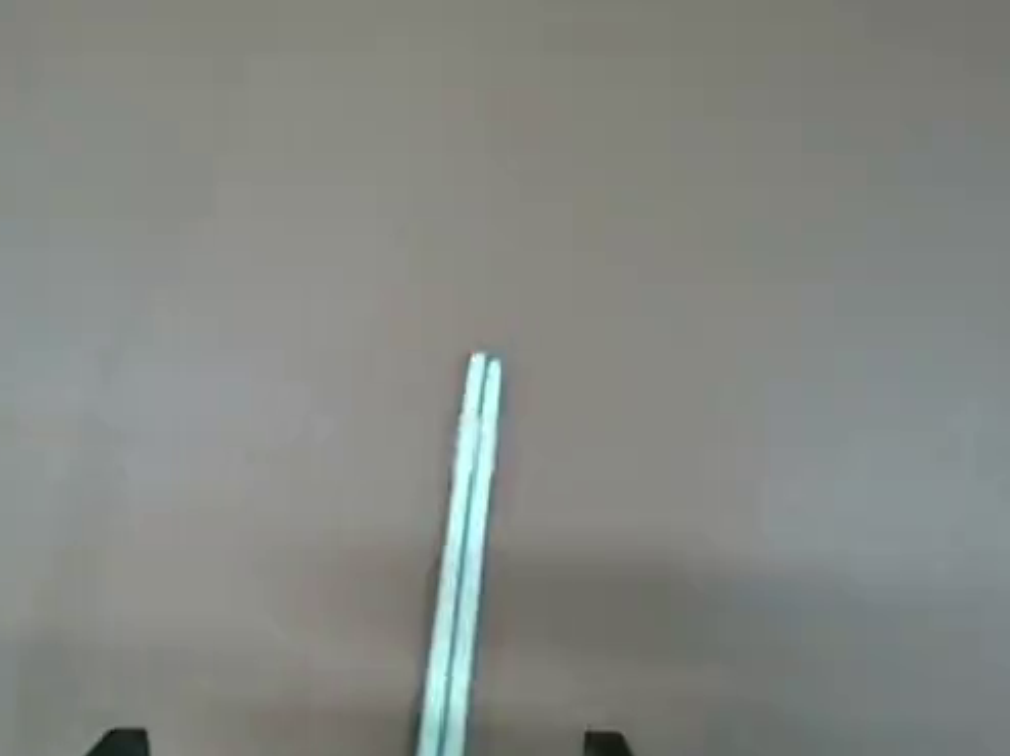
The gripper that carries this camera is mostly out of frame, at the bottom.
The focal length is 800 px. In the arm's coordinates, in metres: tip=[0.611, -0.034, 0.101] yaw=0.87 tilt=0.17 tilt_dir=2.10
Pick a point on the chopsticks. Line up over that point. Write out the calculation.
Chopsticks: pixel (450, 646)
Spot straight below the gripper: (374, 658)
Error right in the picture ≈ 0.024 m
Error up in the picture ≈ 0.004 m
Picture right, in the arm's axes = (cos(yaw), sin(yaw)) = (cos(0.87), sin(0.87)) = (0.645, 0.764)
Picture up, in the arm's axes = (-sin(yaw), cos(yaw)) = (-0.764, 0.645)
Move = error right · picture right + error up · picture up = 0.024 · (0.645, 0.764) + 0.004 · (-0.764, 0.645) = (0.012, 0.021) m
Goal = tip + move = (0.611, -0.034) + (0.012, 0.021) = (0.623, -0.013) m
Length of the move = √(0.012² + 0.021²) = 0.024 m
Lined up already (within 0.02 m)? 0.024 ≥ 0.02, so no
